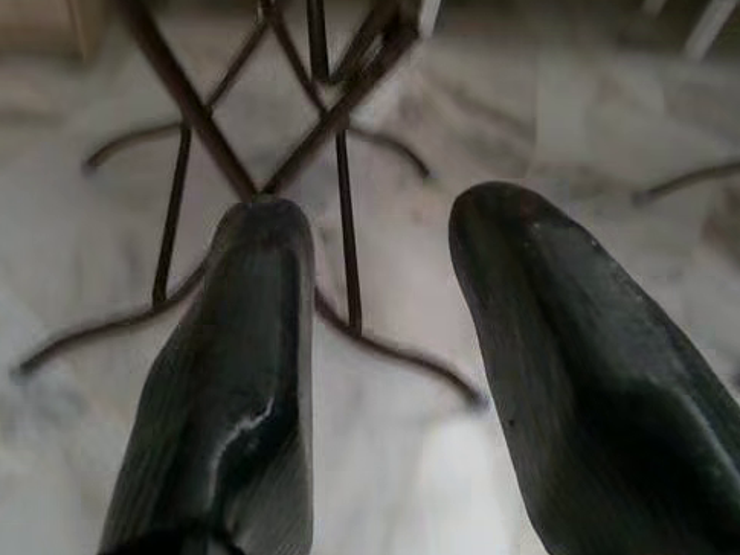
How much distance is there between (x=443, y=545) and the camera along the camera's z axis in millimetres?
773

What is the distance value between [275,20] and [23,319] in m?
0.553

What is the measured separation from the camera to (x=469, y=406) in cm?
88.6

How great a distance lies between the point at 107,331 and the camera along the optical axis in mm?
744

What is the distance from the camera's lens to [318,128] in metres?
0.568

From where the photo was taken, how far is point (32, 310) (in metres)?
0.852

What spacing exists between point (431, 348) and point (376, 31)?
0.518 m

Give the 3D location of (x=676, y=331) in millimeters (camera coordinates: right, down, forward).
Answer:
(37, 6, 77)

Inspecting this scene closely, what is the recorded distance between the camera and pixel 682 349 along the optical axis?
7.3 cm

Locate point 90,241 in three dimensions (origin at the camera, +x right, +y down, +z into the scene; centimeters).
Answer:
(-44.2, -5.6, 93.8)

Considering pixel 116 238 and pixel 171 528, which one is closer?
pixel 171 528

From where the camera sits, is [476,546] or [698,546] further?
[476,546]

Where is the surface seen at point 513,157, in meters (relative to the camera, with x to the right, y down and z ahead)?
(0.289, -0.243, 1.255)

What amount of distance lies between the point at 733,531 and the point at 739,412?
0.68 inches

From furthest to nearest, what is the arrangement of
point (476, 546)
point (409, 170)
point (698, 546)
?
point (409, 170) → point (476, 546) → point (698, 546)

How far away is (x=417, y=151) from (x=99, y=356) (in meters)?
0.708

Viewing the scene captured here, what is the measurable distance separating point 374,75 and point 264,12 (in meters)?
0.367

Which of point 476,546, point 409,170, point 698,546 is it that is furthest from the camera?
point 409,170

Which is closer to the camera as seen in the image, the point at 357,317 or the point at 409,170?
the point at 357,317

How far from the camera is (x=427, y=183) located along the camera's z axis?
1.164 meters

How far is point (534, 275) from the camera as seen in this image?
74mm

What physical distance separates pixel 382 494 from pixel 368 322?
0.253 m

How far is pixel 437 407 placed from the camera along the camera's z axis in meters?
0.877
